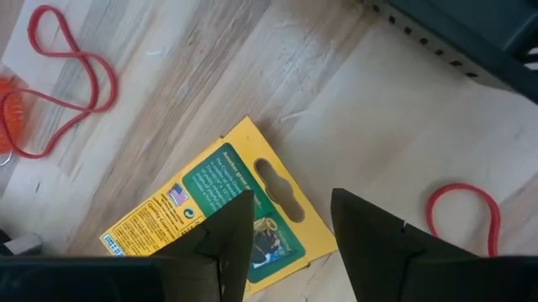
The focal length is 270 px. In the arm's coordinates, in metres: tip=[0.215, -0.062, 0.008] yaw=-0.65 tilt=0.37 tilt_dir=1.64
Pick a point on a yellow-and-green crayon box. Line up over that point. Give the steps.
Yellow-and-green crayon box: at (221, 174)
Going straight down, the gripper lands at: (301, 193)
Gap right in the picture ≈ -0.037 m
Gap up in the picture ≈ 0.007 m
Picture right, in the arm's axes = (cos(yaw), sin(yaw)) = (cos(-0.65), sin(-0.65)) = (0.796, -0.605)
Picture up, in the arm's axes = (-sin(yaw), cos(yaw)) = (0.605, 0.796)
Move = gap right * picture right + gap up * picture up = -0.037 * (0.796, -0.605) + 0.007 * (0.605, 0.796) = (-0.025, 0.028) m
New position = tip + move = (0.215, -0.062) + (-0.025, 0.028) = (0.190, -0.034) m
Length of the move = sqrt((-0.025)^2 + 0.028^2) = 0.038 m
Already lined up (within 0.02 m)? 0.038 >= 0.02, so no
